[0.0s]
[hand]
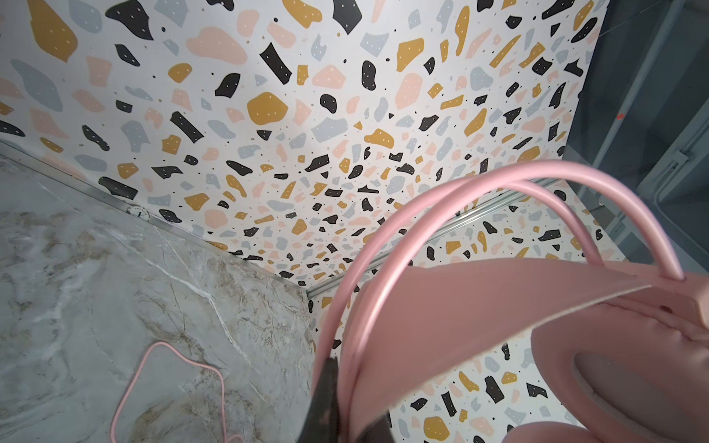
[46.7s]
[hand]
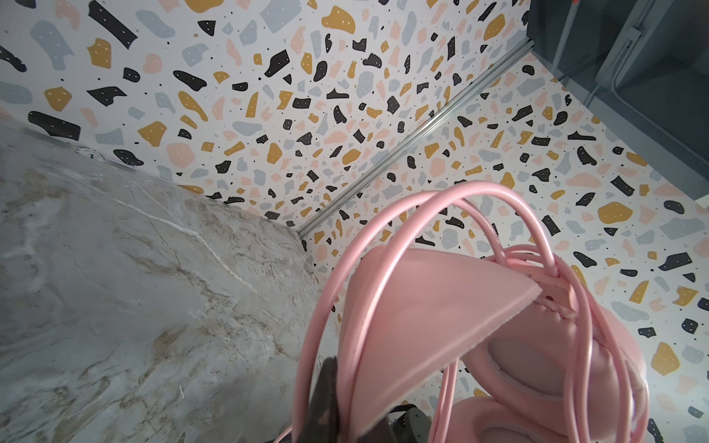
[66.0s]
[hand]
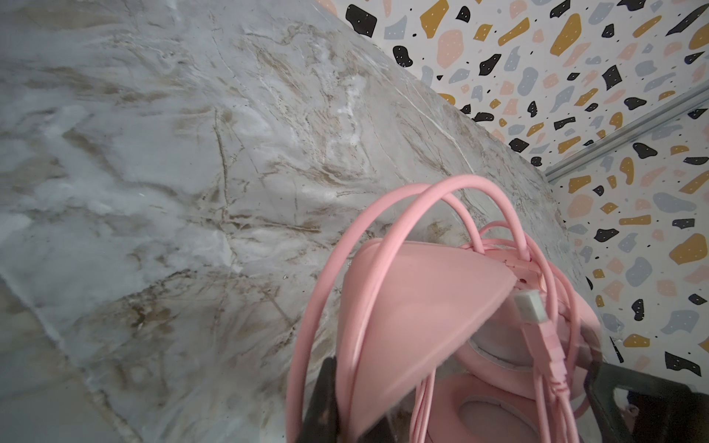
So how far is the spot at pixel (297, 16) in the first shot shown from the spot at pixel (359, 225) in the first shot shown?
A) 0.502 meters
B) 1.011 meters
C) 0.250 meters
A
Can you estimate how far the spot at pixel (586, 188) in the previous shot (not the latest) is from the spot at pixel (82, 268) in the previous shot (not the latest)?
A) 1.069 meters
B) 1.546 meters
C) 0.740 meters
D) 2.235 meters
A
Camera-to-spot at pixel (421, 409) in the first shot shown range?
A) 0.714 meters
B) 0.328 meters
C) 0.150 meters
A
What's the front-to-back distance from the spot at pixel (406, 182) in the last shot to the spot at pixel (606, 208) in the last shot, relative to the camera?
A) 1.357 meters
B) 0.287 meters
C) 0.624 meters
B
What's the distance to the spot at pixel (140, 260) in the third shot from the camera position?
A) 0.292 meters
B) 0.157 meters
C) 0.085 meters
B
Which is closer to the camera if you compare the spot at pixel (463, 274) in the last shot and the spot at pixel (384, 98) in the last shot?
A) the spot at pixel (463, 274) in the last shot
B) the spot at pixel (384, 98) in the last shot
A
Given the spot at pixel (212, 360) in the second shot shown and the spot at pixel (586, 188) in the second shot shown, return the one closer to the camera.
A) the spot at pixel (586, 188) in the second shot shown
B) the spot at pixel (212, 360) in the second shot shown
B
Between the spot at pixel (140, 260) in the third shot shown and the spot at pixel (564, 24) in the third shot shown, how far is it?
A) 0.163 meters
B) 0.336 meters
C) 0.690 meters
C
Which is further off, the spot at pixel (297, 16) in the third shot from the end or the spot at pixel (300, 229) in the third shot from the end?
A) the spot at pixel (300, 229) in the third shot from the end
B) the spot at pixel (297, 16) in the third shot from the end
A
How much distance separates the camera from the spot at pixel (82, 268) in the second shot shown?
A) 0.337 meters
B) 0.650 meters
A
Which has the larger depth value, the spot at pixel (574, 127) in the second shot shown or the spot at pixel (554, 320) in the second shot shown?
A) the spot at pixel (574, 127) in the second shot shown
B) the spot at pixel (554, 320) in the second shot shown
A
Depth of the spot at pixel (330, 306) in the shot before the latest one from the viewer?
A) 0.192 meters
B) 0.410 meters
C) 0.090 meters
C
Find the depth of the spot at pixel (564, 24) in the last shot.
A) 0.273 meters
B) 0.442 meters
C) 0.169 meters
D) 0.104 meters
B
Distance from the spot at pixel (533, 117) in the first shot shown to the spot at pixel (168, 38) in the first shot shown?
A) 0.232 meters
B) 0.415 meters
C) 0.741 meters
C
